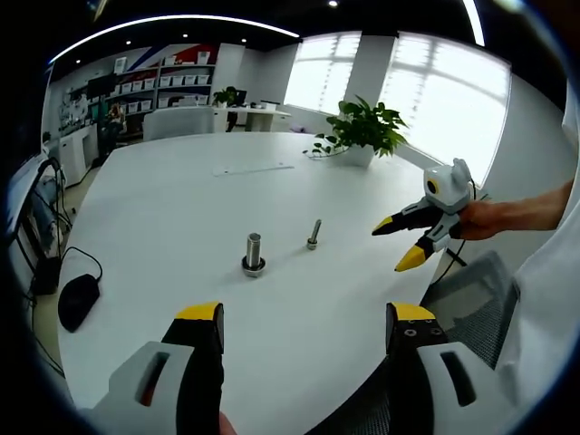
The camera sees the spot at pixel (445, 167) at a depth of 24 centimeters.
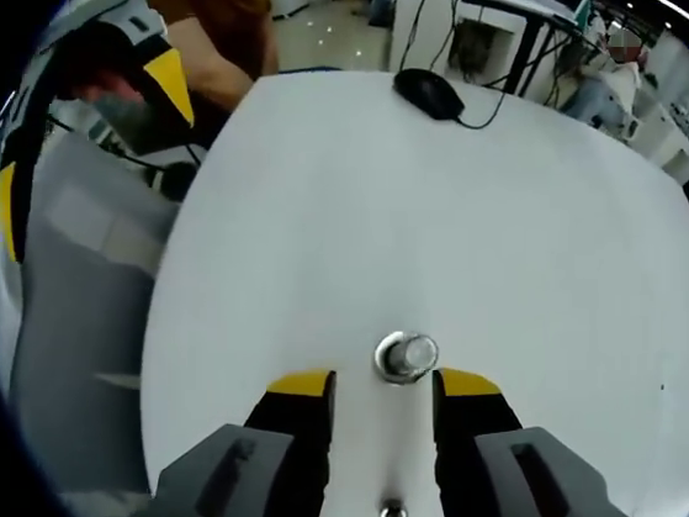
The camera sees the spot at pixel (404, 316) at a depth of 18 centimeters.
